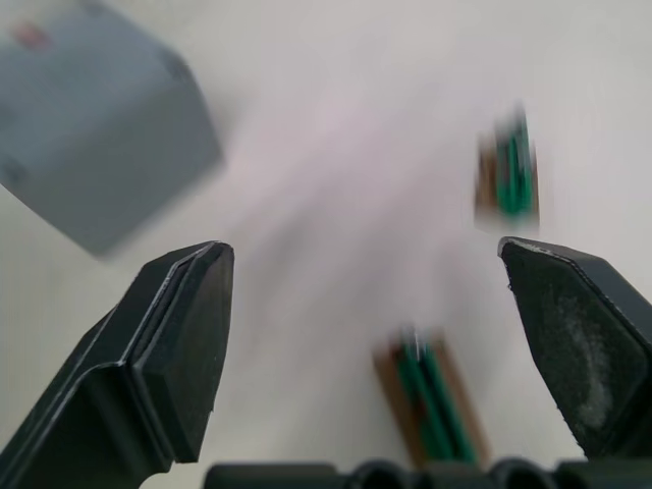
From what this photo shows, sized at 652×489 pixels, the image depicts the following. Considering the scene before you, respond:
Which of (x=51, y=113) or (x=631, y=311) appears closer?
(x=631, y=311)

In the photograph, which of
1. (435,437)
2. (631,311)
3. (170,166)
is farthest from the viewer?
(170,166)

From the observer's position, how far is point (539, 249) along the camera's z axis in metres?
0.086

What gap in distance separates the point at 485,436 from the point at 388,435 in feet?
0.096

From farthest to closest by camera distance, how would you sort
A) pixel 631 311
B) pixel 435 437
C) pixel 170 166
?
pixel 170 166 → pixel 435 437 → pixel 631 311

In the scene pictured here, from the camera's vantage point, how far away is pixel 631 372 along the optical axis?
0.060 m

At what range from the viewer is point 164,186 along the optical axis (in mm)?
170

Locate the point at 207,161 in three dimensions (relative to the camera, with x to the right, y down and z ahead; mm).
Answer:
(-54, -36, 181)

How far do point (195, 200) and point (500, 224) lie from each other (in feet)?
0.423

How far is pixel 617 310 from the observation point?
6.3 cm

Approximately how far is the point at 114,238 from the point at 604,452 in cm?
17.3

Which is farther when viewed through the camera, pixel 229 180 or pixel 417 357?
pixel 229 180

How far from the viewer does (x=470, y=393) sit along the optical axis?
127 mm

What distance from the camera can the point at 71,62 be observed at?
0.464 feet

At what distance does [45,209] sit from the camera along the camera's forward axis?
137mm

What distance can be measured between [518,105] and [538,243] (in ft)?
0.403

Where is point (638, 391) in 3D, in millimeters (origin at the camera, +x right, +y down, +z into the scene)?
(47, 23, 59)

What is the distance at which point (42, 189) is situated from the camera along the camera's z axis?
131 mm

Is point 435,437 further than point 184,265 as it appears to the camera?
Yes

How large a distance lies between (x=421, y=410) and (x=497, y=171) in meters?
0.102

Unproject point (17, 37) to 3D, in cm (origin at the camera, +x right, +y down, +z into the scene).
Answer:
(-11.8, -7.8, 15.0)

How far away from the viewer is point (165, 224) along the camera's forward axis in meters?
0.171

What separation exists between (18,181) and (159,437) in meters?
0.106
